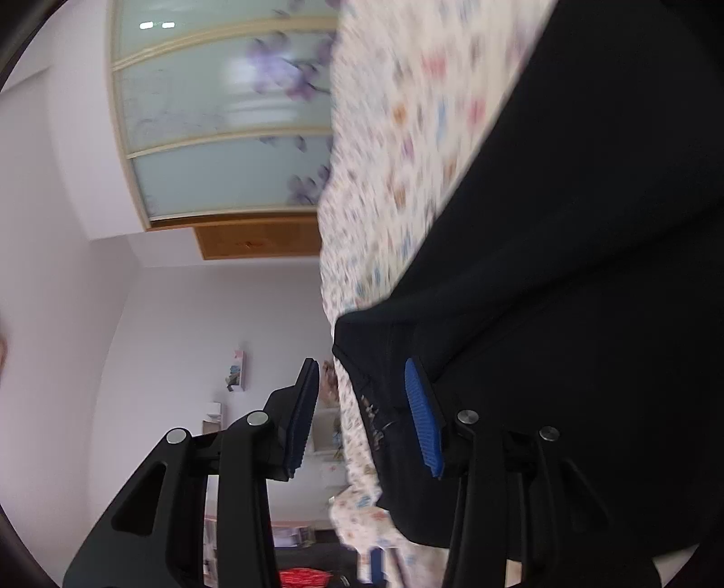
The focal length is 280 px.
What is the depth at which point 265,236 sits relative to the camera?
119.76 inches

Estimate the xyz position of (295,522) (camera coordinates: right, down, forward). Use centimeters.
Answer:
(-52.7, 177.4, 160.4)

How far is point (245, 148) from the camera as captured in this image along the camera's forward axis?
1.785 meters

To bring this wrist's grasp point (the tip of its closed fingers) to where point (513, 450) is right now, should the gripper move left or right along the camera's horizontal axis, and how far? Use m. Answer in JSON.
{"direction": "right", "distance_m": 0.042}

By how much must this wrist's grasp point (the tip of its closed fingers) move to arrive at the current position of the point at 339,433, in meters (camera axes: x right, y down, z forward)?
(-0.185, 1.060, 1.903)

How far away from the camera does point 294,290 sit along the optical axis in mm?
3220

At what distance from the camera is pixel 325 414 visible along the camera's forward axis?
2.126 metres

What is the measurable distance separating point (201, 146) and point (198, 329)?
6.180 ft

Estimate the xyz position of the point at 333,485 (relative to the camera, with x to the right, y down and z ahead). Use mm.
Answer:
(-233, 1520, 1865)

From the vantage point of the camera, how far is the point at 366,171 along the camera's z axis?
0.556m

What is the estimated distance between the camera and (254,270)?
3326 mm

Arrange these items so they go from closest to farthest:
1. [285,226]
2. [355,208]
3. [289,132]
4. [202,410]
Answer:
[355,208]
[289,132]
[202,410]
[285,226]

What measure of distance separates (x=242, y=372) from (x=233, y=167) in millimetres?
1834

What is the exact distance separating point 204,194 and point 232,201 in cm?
27.3

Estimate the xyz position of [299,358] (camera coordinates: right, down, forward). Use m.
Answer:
(-0.612, 0.617, 2.634)

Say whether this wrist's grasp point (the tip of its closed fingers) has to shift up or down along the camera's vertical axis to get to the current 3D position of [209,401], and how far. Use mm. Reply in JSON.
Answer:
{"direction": "down", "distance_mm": 944}

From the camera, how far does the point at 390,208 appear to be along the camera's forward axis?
376mm

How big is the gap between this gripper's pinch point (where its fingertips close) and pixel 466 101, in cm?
20.0

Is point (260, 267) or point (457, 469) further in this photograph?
point (260, 267)

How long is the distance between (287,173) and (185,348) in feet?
6.663

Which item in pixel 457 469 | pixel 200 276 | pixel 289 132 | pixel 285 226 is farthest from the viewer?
pixel 200 276

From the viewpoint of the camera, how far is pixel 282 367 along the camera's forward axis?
8.328ft

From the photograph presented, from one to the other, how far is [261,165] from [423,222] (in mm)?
2086

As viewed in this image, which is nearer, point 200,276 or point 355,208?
point 355,208

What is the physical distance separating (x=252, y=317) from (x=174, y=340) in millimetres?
940

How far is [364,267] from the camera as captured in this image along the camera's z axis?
55.5cm
